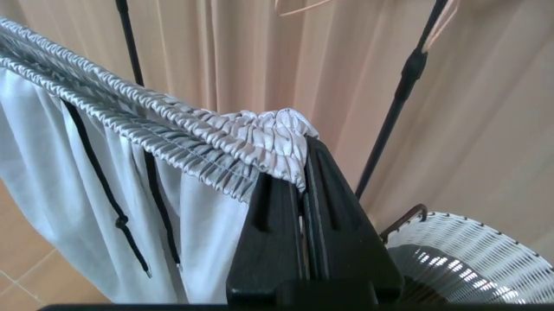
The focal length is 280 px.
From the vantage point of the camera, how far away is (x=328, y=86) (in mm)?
885

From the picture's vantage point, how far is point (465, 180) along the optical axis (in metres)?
0.93

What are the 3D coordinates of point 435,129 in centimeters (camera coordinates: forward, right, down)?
(86.3, 49.0, -8.5)

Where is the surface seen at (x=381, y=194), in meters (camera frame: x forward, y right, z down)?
(1.123, 0.418, 0.151)

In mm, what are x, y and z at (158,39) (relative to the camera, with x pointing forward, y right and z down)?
(1018, -425, -428)

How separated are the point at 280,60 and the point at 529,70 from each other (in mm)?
640

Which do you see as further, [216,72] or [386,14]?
[216,72]

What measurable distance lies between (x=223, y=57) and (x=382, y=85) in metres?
0.51

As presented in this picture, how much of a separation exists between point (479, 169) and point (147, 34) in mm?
1222

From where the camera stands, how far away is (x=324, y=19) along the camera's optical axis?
753 millimetres

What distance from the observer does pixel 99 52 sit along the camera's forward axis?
1129mm

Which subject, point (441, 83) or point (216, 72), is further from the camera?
point (216, 72)

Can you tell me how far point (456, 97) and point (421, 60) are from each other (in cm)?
38.7

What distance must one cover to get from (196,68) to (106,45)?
40.9 centimetres

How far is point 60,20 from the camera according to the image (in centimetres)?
109.1

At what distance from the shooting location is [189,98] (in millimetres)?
1120

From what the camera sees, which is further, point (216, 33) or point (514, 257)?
point (216, 33)

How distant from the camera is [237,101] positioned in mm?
1047

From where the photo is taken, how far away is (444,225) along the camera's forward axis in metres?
0.70

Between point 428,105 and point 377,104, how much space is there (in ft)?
0.46

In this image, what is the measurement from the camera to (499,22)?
25.10 inches
